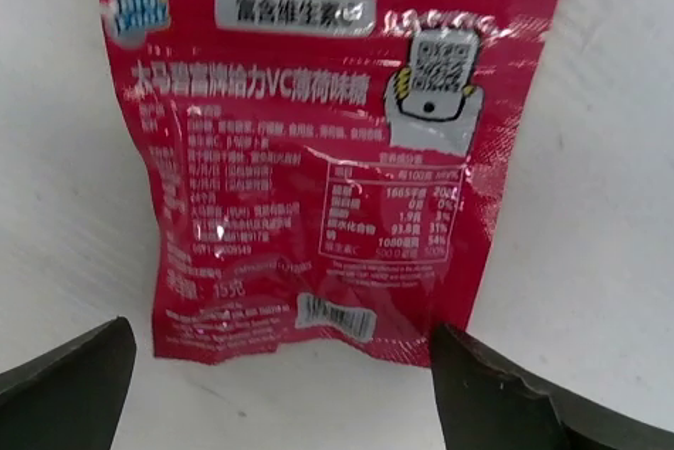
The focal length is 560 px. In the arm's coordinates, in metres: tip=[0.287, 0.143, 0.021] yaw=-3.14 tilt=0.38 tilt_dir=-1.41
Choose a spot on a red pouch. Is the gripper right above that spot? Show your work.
Red pouch: pixel (324, 80)
Where the gripper would land: (280, 334)
Offset right in the picture ~ 0.010 m
Offset up in the picture ~ 0.067 m
Picture right, in the arm's axes = (cos(yaw), sin(yaw)) = (cos(-3.14), sin(-3.14)) = (-1.000, -0.002)
Picture up, in the arm's axes = (-sin(yaw), cos(yaw)) = (0.002, -1.000)
Move = offset right * picture right + offset up * picture up = 0.010 * (-1.000, -0.002) + 0.067 * (0.002, -1.000) = (-0.010, -0.067) m
Target = tip + move = (0.287, 0.143) + (-0.010, -0.067) = (0.277, 0.076) m
Distance to move = sqrt((-0.010)**2 + (-0.067)**2) = 0.068 m
Lined up (within 0.02 m)? 0.068 >= 0.02, so no
